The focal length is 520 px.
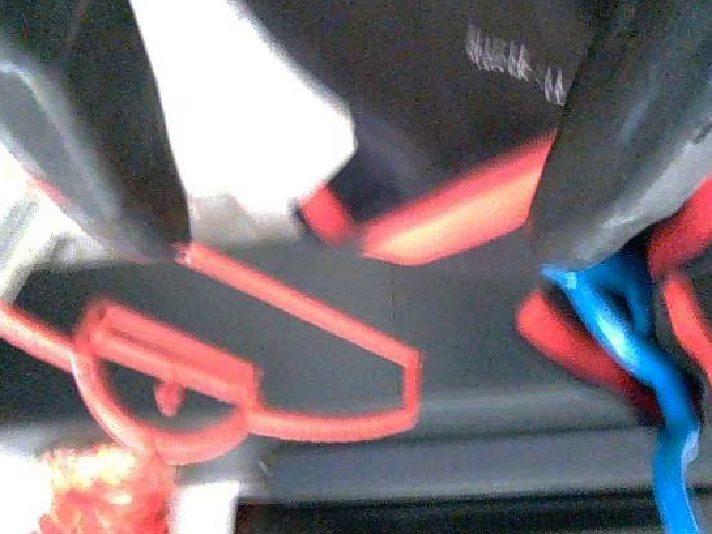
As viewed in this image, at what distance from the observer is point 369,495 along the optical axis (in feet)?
2.80

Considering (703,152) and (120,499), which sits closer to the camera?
(703,152)

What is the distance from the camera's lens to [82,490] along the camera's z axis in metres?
0.89

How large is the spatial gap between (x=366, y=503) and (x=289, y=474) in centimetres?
14.1

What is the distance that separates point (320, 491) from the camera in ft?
2.83

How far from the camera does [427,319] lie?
80.9 centimetres

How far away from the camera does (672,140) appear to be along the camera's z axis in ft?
0.21

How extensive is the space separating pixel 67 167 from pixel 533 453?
89.2cm

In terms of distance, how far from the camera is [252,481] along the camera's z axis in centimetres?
98.1

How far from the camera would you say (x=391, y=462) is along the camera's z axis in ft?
2.83

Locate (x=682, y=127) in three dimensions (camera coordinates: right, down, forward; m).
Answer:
(0.039, -0.017, 0.063)

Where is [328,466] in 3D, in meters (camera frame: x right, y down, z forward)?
(-0.046, 0.339, 0.875)

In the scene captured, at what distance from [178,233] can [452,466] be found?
841mm

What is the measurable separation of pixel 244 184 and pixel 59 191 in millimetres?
1080

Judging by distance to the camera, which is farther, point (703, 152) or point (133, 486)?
point (133, 486)

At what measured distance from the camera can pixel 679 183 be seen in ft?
0.22

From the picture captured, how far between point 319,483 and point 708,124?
35.37 inches

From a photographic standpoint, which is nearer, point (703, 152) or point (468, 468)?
point (703, 152)

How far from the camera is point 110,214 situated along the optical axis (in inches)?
3.02

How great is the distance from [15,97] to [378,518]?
93.6 cm

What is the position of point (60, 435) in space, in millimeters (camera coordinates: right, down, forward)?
(-506, 289, 876)
